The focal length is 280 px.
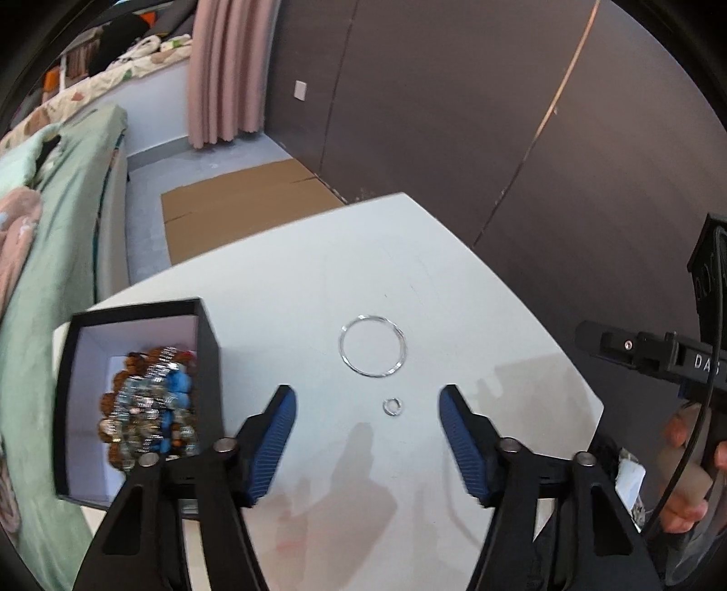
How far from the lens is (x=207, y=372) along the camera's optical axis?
0.439 feet

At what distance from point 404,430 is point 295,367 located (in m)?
0.085

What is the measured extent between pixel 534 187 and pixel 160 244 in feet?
3.587

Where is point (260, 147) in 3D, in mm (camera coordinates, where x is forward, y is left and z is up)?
(1219, 562, 900)

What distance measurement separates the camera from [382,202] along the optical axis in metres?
0.315

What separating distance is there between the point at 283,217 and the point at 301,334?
844mm

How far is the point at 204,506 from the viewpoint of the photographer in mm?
47

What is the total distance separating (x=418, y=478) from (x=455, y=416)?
9.4 centimetres

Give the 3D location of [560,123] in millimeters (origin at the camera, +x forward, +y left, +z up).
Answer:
(349, -380, 376)

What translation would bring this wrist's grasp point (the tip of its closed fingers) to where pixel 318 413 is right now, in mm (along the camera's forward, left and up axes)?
(40, 30, -27)

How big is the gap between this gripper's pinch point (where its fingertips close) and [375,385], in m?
0.061

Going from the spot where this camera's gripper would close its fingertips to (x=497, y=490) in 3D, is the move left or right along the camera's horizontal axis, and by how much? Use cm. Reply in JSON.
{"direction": "right", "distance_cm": 3.5}

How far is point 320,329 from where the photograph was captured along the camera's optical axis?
20.6 cm

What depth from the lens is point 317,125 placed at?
0.938 meters

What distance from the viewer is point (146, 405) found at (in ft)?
0.363

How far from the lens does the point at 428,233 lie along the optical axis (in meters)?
0.298

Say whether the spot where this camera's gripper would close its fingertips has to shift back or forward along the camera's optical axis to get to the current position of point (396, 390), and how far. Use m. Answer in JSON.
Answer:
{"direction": "forward", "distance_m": 0.060}

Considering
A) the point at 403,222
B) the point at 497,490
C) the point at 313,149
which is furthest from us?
the point at 313,149

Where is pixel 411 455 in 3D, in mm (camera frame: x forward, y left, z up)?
(166, -30, -91)

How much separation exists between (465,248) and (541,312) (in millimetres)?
422

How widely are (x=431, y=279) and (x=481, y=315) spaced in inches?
2.32

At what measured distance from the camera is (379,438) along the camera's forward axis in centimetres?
17.0

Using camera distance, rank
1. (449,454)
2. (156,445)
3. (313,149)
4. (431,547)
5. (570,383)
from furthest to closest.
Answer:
(313,149) → (570,383) → (449,454) → (431,547) → (156,445)

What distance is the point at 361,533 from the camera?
5.15 inches

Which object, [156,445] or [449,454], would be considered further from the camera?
[449,454]

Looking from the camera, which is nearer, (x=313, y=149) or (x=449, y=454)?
(x=449, y=454)

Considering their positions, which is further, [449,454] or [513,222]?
[513,222]
